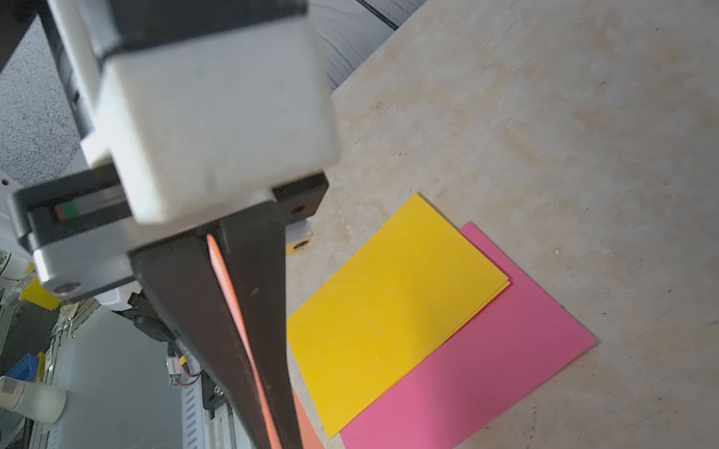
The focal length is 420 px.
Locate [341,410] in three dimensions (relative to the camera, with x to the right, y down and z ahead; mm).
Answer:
(-19, 165, 389)

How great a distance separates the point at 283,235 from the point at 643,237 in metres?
0.309

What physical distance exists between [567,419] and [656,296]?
96 mm

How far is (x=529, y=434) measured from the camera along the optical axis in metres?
0.308

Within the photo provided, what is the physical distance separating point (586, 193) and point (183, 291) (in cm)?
35.3

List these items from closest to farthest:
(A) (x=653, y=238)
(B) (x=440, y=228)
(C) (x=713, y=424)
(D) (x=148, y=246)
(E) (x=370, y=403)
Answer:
(D) (x=148, y=246), (C) (x=713, y=424), (A) (x=653, y=238), (E) (x=370, y=403), (B) (x=440, y=228)

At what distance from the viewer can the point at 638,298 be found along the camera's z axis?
32.0 cm

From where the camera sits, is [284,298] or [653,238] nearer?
[284,298]

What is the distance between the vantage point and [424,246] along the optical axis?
1.420 ft

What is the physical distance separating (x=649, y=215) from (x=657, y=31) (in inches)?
6.62

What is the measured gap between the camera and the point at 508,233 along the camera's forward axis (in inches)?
15.54

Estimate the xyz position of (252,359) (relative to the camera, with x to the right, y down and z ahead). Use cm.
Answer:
(-3.1, 3.7, 11.7)

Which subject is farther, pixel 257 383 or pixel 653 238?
pixel 653 238

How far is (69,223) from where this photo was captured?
10.0 centimetres

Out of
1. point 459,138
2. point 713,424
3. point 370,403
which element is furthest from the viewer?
point 459,138

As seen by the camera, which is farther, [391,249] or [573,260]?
[391,249]

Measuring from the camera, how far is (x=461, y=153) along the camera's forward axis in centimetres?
46.8

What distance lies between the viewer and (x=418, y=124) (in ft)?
1.733

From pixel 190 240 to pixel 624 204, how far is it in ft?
1.134

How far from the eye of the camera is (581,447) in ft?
0.952

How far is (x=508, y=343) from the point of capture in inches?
13.64

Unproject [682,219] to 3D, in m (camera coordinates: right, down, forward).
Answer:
(0.217, -0.001, 0.333)

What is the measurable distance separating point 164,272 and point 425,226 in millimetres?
358
